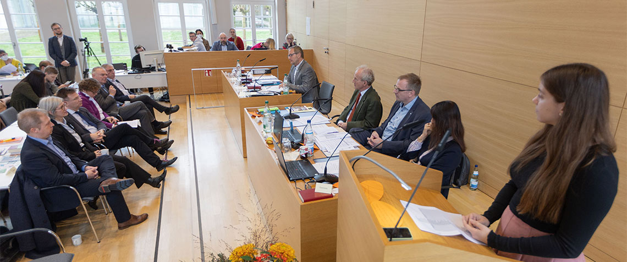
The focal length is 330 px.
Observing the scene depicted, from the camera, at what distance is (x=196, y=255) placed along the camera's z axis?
8.80 feet

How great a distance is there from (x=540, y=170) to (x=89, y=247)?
127 inches

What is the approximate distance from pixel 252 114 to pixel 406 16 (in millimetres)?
2488

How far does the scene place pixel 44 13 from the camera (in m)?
8.24

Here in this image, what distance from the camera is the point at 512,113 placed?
306 cm

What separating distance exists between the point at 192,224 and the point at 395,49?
11.7ft

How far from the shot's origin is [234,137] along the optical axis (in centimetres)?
514

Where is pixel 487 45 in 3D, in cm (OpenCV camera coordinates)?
(171, -84, 327)

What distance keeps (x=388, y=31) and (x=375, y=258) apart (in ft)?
14.7

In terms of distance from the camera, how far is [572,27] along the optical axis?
2.52 m

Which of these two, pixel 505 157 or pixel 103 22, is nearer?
pixel 505 157

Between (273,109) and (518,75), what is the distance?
2.50 m

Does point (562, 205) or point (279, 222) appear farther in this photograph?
point (279, 222)

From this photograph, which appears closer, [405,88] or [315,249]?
[315,249]

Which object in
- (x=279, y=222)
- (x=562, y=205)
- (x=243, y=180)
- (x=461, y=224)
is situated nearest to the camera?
(x=562, y=205)

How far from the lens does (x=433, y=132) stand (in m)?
2.26

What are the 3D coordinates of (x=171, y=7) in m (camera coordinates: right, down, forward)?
(-4.06, -3.52, 9.54)

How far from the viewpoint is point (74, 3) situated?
27.9 ft

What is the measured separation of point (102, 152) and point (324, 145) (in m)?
2.21

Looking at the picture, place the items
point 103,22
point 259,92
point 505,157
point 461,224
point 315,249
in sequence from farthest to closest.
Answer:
point 103,22 > point 259,92 > point 505,157 > point 315,249 > point 461,224

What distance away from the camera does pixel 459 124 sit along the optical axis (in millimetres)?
2191

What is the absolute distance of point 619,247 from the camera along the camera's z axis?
7.86 ft

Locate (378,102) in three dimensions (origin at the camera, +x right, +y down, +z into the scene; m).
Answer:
(0.71, -0.31, 3.65)
